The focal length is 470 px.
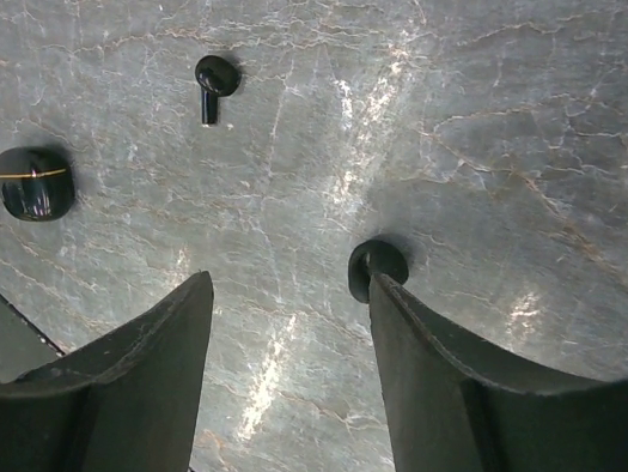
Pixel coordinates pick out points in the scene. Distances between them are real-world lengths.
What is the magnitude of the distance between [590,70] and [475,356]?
10.4 cm

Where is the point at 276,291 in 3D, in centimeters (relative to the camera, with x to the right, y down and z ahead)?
(-1.8, 2.6, 22.2)

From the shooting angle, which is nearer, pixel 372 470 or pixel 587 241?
pixel 587 241

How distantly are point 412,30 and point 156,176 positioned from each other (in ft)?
0.475

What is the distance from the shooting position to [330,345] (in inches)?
8.49

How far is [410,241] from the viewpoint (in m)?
0.182

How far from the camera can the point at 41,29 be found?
246 mm

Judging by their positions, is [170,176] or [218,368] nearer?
[170,176]

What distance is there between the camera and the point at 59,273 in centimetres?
30.7

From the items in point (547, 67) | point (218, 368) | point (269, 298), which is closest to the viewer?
point (547, 67)

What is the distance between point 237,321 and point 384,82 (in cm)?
13.8

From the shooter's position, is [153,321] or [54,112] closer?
[153,321]

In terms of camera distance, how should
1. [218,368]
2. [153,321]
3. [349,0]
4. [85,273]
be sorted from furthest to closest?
[85,273] > [218,368] > [349,0] > [153,321]

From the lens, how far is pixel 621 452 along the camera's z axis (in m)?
0.042

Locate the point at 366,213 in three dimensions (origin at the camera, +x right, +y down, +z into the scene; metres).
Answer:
(0.021, -0.009, 0.187)

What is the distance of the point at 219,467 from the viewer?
0.284 meters

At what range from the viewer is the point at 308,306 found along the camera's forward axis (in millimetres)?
215

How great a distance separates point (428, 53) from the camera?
0.158 meters

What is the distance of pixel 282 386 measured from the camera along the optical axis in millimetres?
238

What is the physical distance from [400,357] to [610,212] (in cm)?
9.0

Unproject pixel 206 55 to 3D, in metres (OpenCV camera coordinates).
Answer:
(-0.045, -0.074, 0.189)

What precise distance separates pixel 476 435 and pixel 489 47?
4.98 inches

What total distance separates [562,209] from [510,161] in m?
0.023
